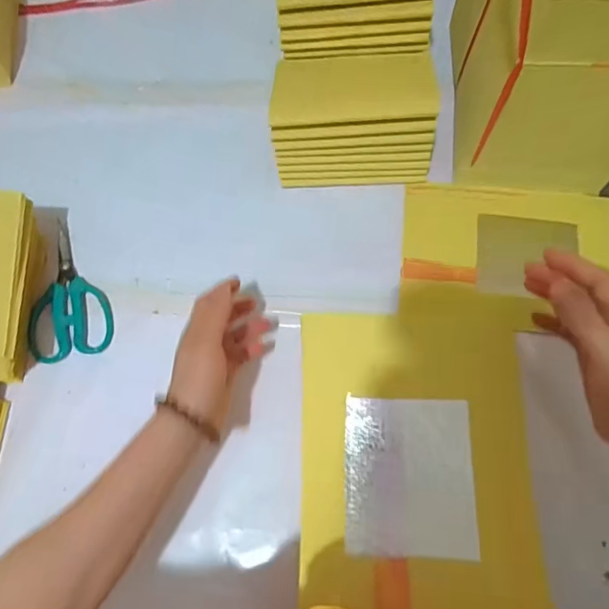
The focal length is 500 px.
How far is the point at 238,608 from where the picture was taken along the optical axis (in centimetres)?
42.5

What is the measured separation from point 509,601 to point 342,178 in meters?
0.403

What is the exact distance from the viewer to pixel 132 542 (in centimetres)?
33.8

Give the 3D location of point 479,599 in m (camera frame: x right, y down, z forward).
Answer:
(0.111, 0.187, 0.319)

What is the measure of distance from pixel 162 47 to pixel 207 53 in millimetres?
78

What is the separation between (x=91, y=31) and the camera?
696 mm

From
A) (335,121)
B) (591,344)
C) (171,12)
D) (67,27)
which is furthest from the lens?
(171,12)

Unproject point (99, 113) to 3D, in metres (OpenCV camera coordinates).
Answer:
(-0.249, -0.231, 0.608)

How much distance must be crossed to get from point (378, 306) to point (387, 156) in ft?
0.521

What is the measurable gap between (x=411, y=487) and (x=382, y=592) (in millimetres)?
69

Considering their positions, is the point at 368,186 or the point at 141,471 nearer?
the point at 141,471

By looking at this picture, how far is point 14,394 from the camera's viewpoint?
0.496m

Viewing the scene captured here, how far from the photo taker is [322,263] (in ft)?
1.724

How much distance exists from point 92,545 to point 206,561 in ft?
0.468

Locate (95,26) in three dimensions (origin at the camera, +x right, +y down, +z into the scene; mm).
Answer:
(-290, -386, 697)

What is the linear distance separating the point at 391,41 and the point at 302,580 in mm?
519

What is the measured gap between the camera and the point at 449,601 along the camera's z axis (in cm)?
32.0

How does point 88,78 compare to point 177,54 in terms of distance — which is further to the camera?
point 177,54

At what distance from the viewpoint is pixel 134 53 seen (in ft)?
2.485

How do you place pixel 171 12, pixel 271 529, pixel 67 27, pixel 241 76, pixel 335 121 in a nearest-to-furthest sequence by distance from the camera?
pixel 271 529 < pixel 335 121 < pixel 67 27 < pixel 171 12 < pixel 241 76

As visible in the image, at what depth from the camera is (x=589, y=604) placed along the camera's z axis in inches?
16.57

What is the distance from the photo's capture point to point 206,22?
0.801m

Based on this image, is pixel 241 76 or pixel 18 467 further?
pixel 241 76
